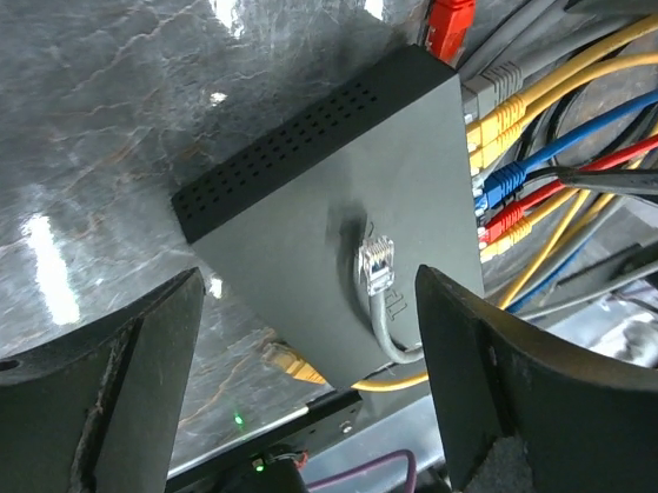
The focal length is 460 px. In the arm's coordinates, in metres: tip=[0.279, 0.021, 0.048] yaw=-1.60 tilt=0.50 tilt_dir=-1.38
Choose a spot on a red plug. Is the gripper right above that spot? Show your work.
Red plug: at (453, 10)
Where the gripper would land: (287, 245)
Gap right in the image ≈ 0.070 m
Gap up in the image ≈ 0.061 m
Image right, in the arm's axes = (cos(yaw), sin(yaw)) = (cos(-1.60), sin(-1.60)) = (-0.029, -1.000)
Image up, in the arm's axes = (-sin(yaw), cos(yaw)) = (1.000, -0.029)
Move = gap right × image right + gap up × image up = 0.070 × (-0.029, -1.000) + 0.061 × (1.000, -0.029) = (0.059, -0.072) m
New position = tip + move = (0.279, 0.021) + (0.059, -0.072) = (0.338, -0.051) m
Length of the move = √(0.059² + (-0.072)²) = 0.093 m
Lined up (within 0.02 m)? 0.093 ≥ 0.02, so no
